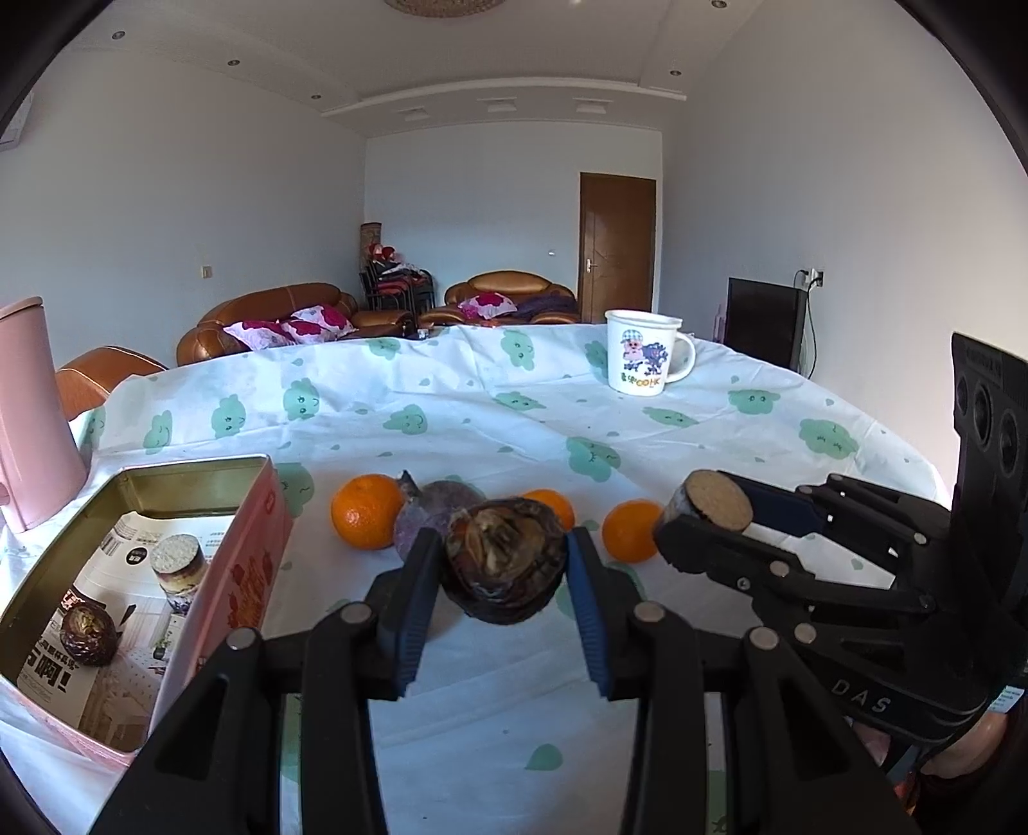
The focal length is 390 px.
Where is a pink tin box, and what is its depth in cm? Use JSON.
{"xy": [198, 491], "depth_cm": 21.5}
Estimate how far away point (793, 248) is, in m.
1.425
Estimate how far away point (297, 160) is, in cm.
267.2
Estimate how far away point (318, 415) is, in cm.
39.1
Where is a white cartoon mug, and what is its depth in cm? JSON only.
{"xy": [640, 340], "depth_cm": 43.6}
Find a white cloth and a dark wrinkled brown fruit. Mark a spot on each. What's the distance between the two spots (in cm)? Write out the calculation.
White cloth: at (501, 740), depth ≈ 11.3 cm
Dark wrinkled brown fruit: at (508, 546), depth ≈ 10.7 cm
Gap across the image ≈ 8.1 cm
Depth gap = 11.3 - 10.7 = 0.6 cm
Total distance = √(gap across the image² + depth gap²) = √(8.1² + 0.6²) = 8.1 cm
